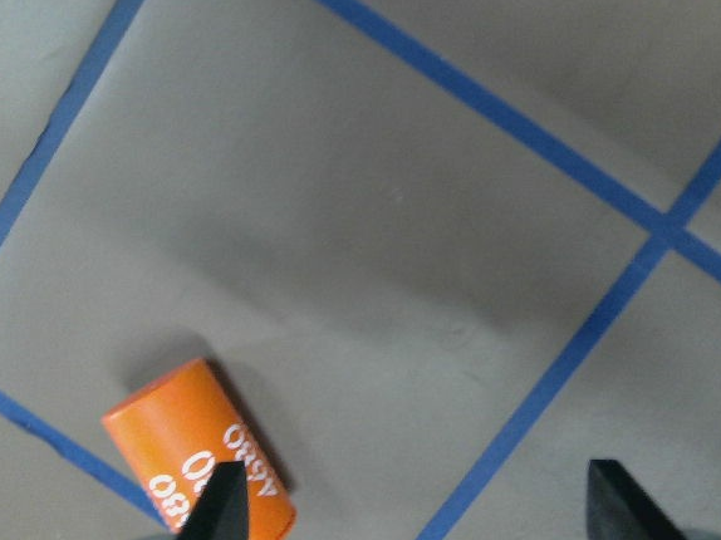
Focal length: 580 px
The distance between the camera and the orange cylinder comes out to 0.23 m.
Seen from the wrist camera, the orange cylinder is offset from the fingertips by 0.09 m to the left.
